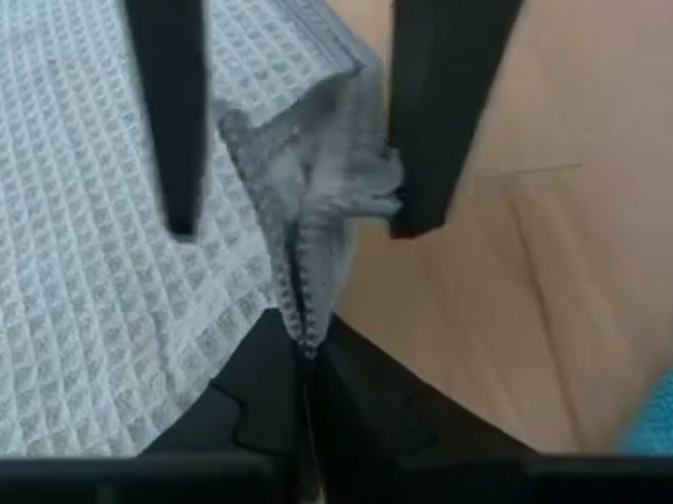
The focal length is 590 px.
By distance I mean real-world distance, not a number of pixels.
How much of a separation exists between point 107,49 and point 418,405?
0.206 m

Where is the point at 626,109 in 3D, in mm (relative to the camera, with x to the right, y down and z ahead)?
(83, -41, 182)

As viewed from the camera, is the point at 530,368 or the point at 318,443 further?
the point at 530,368

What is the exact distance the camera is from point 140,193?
0.587 ft

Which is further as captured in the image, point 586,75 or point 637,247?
point 586,75

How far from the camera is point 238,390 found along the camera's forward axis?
7.2 centimetres

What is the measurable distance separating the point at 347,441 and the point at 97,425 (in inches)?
3.57

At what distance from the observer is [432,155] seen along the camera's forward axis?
0.268ft

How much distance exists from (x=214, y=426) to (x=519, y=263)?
4.50 inches

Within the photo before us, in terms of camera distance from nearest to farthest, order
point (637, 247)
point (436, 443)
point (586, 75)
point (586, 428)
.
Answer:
1. point (436, 443)
2. point (586, 428)
3. point (637, 247)
4. point (586, 75)

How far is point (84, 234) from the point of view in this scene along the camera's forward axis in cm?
17.3

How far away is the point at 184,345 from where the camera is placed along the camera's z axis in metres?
0.147

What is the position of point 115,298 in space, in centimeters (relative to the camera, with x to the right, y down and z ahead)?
(-6.3, 1.3, 15.9)

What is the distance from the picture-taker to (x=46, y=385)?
0.147 metres

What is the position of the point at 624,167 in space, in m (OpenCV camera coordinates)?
(0.077, -0.023, 0.172)

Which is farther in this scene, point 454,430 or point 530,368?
point 530,368

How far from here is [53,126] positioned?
201 millimetres

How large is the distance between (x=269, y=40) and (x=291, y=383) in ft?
0.532

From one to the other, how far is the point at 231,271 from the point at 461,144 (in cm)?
8.7

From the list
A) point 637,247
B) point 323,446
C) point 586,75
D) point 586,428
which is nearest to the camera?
point 323,446

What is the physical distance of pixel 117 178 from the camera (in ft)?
0.602

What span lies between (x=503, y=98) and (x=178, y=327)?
0.121 meters

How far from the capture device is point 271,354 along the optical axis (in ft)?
0.277
